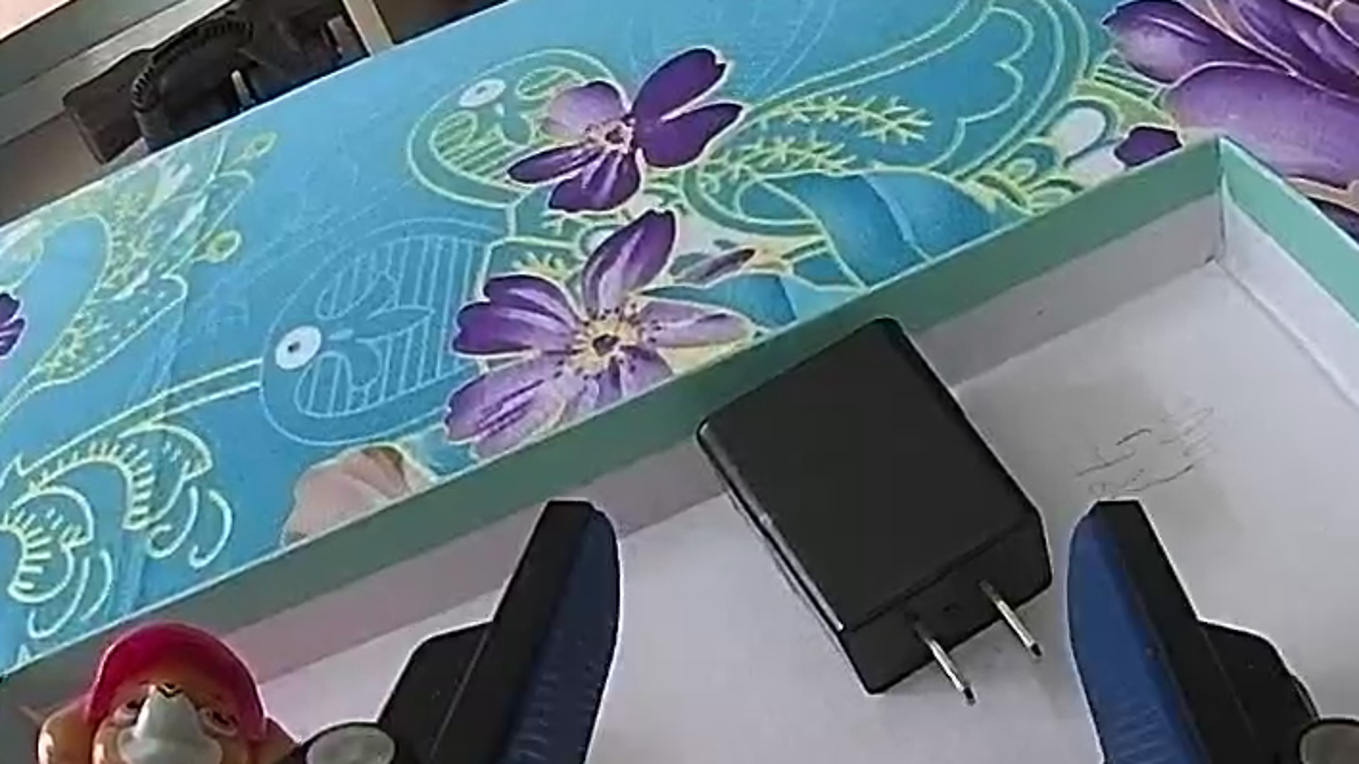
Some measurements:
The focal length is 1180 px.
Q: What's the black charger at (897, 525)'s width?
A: 3.8cm
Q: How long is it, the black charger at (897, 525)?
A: 5.6cm
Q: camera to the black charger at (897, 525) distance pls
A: 18.3cm
